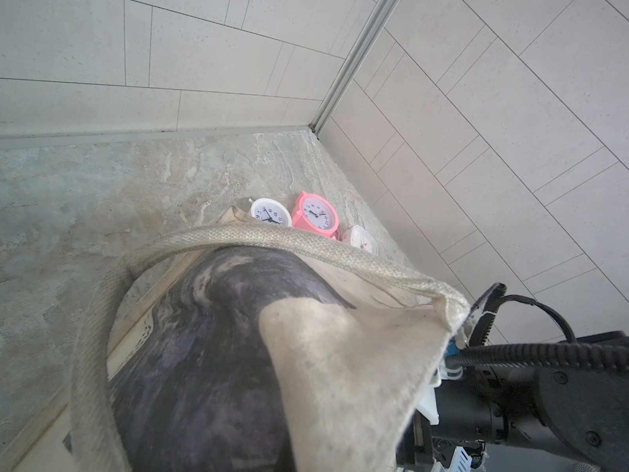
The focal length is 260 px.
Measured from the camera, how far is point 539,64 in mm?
531

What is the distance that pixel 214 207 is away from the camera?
500 mm

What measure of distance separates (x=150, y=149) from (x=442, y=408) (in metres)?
0.57

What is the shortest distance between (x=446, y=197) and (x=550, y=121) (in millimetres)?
240

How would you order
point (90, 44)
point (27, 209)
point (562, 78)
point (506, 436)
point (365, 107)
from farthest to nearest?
point (365, 107) → point (562, 78) → point (90, 44) → point (27, 209) → point (506, 436)

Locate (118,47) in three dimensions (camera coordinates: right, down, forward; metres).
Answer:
(-0.291, -0.262, 0.403)

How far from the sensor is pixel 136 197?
1.419 feet

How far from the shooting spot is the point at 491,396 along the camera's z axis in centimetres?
19.7

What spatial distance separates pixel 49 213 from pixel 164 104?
0.873 feet

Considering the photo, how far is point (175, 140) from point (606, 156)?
842 millimetres

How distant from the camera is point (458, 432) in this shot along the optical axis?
0.664 ft

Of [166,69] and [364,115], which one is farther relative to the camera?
[364,115]

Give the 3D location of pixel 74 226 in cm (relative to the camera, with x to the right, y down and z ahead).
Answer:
(-33.0, -1.2, 36.5)

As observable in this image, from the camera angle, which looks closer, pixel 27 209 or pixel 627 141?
pixel 27 209

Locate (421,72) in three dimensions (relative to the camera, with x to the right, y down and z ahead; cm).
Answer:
(26.3, -37.4, 65.8)

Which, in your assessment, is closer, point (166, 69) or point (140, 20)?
point (140, 20)

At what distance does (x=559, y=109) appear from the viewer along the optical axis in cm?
53.1

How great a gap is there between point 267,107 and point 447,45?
0.44m

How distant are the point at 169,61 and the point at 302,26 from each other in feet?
0.92

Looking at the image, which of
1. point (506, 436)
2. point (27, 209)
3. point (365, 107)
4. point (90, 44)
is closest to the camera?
point (506, 436)

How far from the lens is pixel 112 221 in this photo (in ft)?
1.29

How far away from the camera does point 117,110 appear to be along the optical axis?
0.47m

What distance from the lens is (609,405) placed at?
0.457 ft
